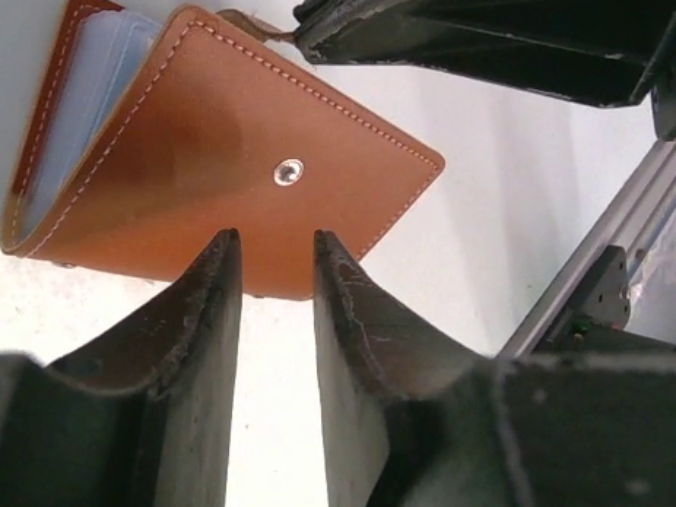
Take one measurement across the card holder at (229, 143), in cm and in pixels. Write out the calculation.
Real size ≈ 12.0 cm
Opposite edges: (32, 118), (428, 186)
Apparent size = √((428 − 32)² + (186 − 118)²) = 402 px
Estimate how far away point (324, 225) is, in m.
0.19
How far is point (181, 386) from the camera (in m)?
0.06
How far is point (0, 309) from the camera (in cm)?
16.8
